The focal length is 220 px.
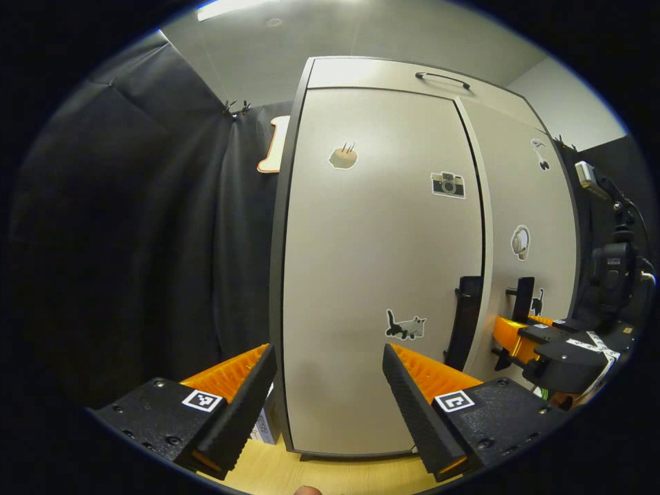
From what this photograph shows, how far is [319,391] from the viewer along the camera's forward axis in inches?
9.72

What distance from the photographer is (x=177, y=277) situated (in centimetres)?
54.5

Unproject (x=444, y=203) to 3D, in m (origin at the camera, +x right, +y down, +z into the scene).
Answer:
(0.143, -0.063, 0.245)

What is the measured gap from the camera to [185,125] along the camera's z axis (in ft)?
1.625

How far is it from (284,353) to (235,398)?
7.88 inches

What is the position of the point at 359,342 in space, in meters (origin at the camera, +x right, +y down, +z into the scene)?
(0.037, 0.133, 0.246)

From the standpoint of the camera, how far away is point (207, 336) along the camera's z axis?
629 millimetres

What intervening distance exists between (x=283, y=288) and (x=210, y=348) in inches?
25.18

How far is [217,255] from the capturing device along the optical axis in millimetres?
687

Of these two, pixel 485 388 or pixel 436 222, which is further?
pixel 436 222

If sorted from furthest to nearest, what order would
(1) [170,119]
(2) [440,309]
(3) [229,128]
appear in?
1. (3) [229,128]
2. (1) [170,119]
3. (2) [440,309]

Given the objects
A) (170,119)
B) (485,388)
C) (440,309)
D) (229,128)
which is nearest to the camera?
(485,388)

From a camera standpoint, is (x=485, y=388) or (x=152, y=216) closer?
(x=485, y=388)

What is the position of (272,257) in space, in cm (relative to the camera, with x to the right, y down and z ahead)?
(-6.8, 1.3, 25.2)

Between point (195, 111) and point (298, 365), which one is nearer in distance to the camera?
point (298, 365)

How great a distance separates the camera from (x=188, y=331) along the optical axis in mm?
556

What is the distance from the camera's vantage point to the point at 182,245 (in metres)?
0.571

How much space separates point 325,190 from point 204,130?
26.83 inches

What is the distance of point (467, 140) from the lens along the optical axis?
0.247 meters

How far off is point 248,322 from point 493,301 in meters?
0.710

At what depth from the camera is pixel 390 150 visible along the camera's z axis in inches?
10.04

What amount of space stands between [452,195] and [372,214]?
112 mm

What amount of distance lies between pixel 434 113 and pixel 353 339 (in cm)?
38.8
